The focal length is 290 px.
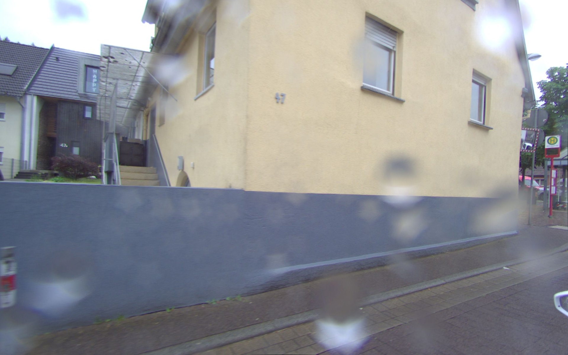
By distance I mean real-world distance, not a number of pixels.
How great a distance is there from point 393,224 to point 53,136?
94.3 feet

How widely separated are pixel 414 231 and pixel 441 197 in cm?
114

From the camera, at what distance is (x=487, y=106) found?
23.6ft

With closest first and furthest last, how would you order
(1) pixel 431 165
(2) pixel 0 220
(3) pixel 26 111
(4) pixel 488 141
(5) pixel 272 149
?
1. (2) pixel 0 220
2. (5) pixel 272 149
3. (1) pixel 431 165
4. (4) pixel 488 141
5. (3) pixel 26 111

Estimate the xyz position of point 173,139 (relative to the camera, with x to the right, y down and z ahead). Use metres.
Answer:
(-2.70, -0.94, 7.00)

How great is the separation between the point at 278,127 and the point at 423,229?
378 centimetres

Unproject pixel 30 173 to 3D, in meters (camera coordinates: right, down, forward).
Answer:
(-17.13, -0.42, 19.54)

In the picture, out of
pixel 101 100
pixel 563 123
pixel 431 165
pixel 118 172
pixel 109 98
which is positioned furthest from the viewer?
pixel 563 123

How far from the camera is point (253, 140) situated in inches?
144

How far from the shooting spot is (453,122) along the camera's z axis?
20.8ft

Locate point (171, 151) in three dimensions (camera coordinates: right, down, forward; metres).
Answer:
(-2.81, -0.67, 7.12)

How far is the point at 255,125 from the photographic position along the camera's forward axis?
368cm

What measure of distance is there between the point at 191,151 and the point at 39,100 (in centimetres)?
2409

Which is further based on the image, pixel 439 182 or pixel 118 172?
pixel 118 172

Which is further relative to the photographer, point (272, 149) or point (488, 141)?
point (488, 141)

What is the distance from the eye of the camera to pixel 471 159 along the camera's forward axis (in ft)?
22.4

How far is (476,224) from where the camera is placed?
708 cm

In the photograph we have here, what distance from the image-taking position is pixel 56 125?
22.1m

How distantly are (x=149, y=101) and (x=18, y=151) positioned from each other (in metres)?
18.2

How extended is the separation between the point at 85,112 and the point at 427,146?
25945 mm

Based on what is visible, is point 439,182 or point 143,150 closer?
point 439,182

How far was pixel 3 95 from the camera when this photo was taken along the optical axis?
20.4 m

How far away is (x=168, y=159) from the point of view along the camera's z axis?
7.41 metres
